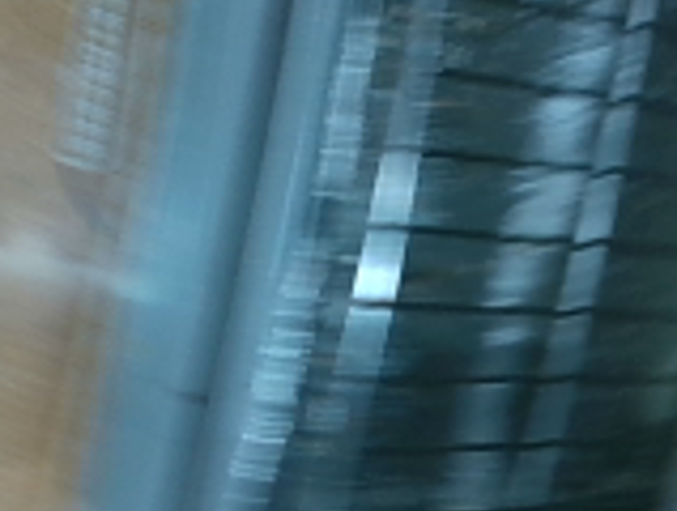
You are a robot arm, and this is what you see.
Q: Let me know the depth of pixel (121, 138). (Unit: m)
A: 0.399m
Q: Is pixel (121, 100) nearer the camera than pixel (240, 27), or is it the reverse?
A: Pixel (240, 27)
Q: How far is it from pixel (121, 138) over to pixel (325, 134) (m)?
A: 0.089m
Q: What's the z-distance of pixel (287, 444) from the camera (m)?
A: 0.356m
